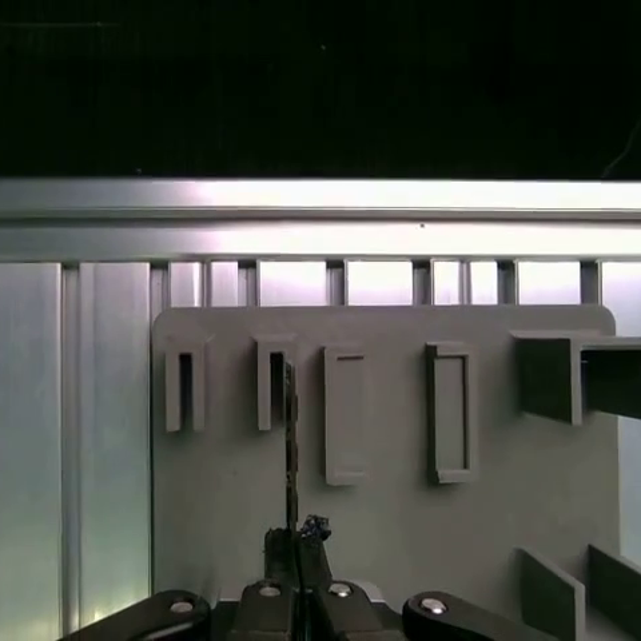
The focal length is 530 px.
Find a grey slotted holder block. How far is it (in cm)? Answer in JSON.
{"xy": [536, 490], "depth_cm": 23.3}
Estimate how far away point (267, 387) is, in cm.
21.0
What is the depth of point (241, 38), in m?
0.961
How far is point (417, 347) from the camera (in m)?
0.233
